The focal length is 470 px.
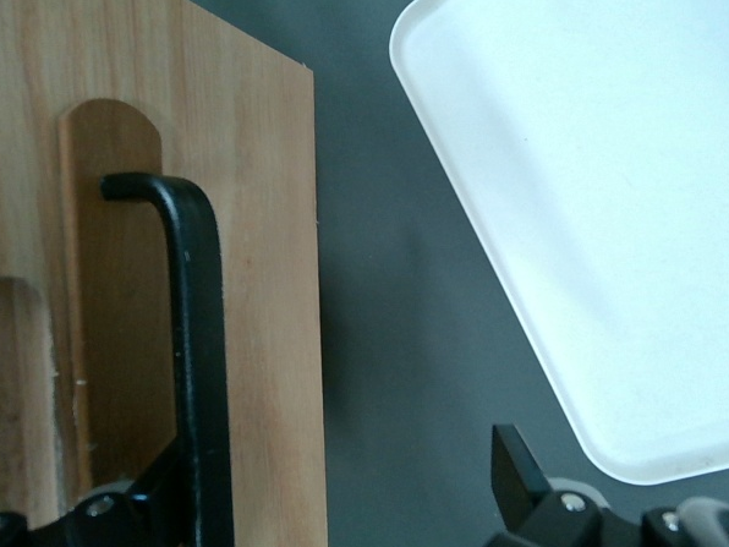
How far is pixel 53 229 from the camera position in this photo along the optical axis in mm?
128

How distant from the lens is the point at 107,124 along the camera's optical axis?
14.1 centimetres

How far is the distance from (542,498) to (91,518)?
0.094 meters

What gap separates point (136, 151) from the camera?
5.88 inches

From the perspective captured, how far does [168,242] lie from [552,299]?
0.934ft

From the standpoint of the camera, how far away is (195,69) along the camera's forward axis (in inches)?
6.80

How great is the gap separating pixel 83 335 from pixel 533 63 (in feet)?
1.074

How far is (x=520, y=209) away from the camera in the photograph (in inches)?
13.47

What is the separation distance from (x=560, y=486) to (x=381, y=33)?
37.7 cm

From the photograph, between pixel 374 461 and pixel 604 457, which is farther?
pixel 374 461

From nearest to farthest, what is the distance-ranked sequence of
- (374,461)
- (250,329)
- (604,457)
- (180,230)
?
1. (180,230)
2. (250,329)
3. (604,457)
4. (374,461)

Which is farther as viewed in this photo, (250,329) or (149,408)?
(250,329)

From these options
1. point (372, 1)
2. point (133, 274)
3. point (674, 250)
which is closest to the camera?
point (133, 274)

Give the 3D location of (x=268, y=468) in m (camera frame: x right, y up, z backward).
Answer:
(-0.039, -0.080, -0.193)

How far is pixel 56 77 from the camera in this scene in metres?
0.130

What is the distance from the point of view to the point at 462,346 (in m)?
0.376

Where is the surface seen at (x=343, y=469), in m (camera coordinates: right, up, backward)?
(-0.020, -0.184, -0.443)

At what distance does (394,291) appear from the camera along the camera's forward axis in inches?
15.85

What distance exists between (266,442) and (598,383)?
0.798ft

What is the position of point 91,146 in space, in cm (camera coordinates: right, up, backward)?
(-7.8, 3.6, -13.6)

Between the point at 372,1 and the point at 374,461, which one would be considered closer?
the point at 372,1

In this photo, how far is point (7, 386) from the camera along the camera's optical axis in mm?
132

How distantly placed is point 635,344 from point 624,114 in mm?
154
